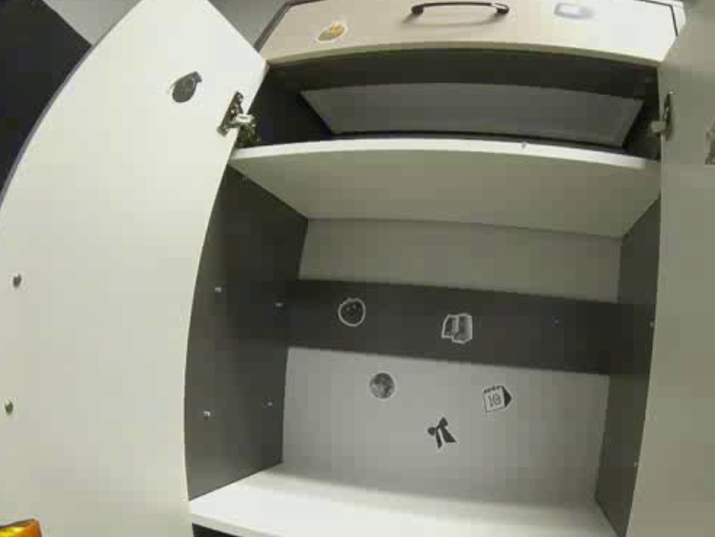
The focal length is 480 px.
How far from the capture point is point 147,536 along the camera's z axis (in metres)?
0.364

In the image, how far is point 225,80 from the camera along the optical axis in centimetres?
47.8

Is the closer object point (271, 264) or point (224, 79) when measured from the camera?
point (224, 79)

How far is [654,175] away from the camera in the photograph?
0.408m

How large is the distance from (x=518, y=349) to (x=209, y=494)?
492 mm

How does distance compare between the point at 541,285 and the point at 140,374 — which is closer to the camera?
the point at 140,374

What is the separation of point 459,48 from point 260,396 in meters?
0.582

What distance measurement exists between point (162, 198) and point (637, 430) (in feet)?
1.842

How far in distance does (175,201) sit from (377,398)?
0.447 metres

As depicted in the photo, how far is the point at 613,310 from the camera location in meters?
0.613

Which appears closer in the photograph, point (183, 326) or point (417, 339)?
point (183, 326)

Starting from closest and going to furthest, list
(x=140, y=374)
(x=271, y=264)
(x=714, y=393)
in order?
(x=714, y=393), (x=140, y=374), (x=271, y=264)

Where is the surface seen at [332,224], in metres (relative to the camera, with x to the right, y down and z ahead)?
(-0.045, -0.083, 0.791)

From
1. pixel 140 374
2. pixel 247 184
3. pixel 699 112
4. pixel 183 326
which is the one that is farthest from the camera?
pixel 247 184

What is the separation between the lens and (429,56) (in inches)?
20.25

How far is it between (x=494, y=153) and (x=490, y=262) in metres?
0.280

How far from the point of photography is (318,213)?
29.83 inches

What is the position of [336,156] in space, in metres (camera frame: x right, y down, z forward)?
(-0.030, -0.141, 0.513)

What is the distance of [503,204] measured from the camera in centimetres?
60.5

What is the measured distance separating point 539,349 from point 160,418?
0.521 metres

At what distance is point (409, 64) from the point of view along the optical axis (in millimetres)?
542

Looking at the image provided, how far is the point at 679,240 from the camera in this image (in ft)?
1.039

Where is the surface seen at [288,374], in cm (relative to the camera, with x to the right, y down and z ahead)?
(-11.8, 18.8, 74.7)
